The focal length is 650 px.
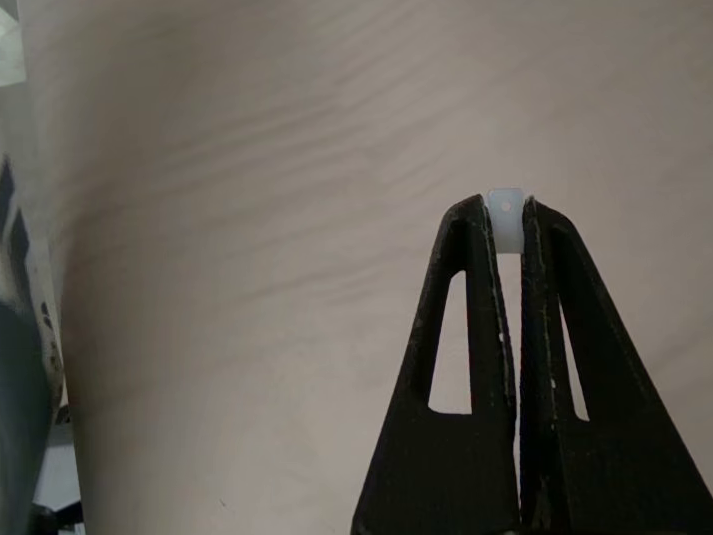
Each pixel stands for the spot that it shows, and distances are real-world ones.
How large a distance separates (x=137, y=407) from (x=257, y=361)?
40 mm

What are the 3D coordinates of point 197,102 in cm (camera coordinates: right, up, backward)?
(-6.0, 6.4, -25.8)

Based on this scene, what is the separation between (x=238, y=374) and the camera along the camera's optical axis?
0.20 metres

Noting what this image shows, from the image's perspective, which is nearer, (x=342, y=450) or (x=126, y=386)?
(x=342, y=450)

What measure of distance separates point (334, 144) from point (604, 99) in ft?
0.31

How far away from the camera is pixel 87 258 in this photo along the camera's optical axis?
23.8cm

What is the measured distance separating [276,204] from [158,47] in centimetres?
10.6

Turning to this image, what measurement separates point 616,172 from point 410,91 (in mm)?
80

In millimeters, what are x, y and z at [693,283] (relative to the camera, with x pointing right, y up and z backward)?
(92, -5, -166)

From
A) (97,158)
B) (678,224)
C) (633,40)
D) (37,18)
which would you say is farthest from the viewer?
(37,18)

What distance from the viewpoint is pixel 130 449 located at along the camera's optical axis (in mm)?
203

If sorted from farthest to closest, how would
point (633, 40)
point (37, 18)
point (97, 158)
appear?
point (37, 18) → point (97, 158) → point (633, 40)

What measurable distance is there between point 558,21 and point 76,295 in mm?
193

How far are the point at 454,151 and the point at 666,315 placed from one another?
3.38 inches

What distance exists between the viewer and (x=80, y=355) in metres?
0.22

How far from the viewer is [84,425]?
0.701 feet

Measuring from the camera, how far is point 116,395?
0.693 ft

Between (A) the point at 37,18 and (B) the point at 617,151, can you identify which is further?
(A) the point at 37,18

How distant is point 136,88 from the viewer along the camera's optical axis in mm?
270

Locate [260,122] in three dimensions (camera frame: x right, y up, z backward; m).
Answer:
(-0.034, 0.053, -0.244)

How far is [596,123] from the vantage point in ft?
0.65

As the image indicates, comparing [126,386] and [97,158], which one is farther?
[97,158]

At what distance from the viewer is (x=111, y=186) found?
247 mm
